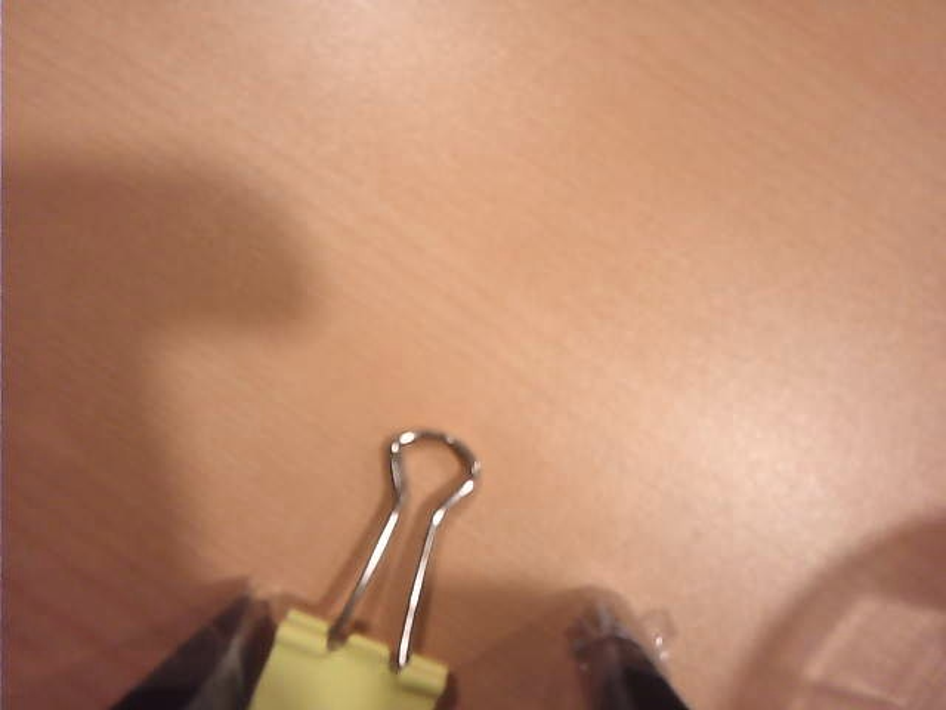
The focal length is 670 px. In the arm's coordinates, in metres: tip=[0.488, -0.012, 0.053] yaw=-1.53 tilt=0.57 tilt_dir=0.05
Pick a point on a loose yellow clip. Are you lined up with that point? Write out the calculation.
Loose yellow clip: at (362, 673)
Where the gripper would land: (421, 620)
Error right in the image: about -0.008 m
Error up in the image: about -0.007 m
Image right, in the arm's axes = (cos(yaw), sin(yaw)) = (cos(-1.53), sin(-1.53)) = (0.041, -0.999)
Image up, in the arm's axes = (-sin(yaw), cos(yaw)) = (0.999, 0.041)
Move = error right * image right + error up * image up = -0.008 * (0.041, -0.999) + (-0.007) * (0.999, 0.041) = (-0.007, 0.008) m
New position = tip + move = (0.488, -0.012) + (-0.007, 0.008) = (0.481, -0.004) m
Length of the move = sqrt((-0.007)^2 + 0.008^2) = 0.011 m
Lined up (within 0.02 m)? 0.011 < 0.02, so yes
